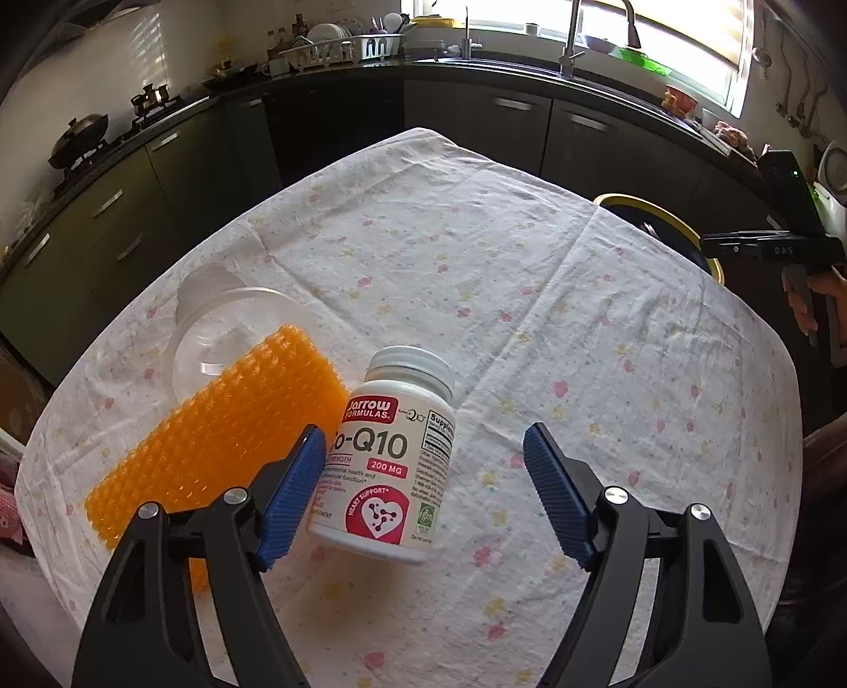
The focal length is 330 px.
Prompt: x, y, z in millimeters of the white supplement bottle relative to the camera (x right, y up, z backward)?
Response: (-11, -35, -102)

